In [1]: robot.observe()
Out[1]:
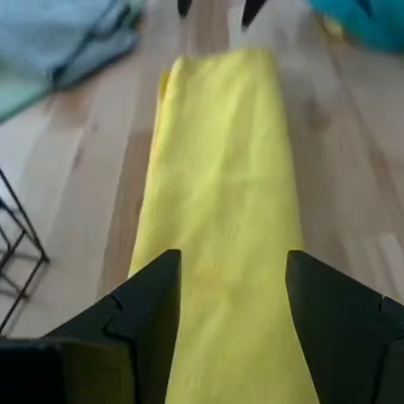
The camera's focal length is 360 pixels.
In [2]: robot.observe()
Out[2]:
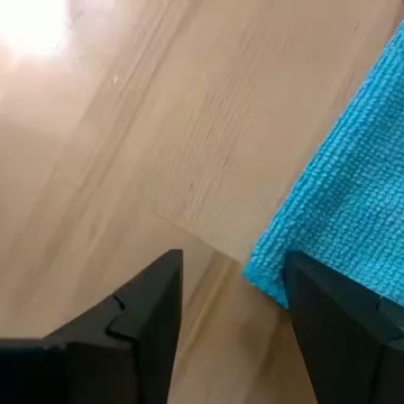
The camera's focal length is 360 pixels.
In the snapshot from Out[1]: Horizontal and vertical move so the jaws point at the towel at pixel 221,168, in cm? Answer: In its own frame, the gripper should go toward the towel at pixel 221,168 by 0.2 cm to the left and 0.2 cm up.
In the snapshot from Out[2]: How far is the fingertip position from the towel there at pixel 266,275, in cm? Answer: The straight-line distance between the gripper tips and the towel there at pixel 266,275 is 0.8 cm.
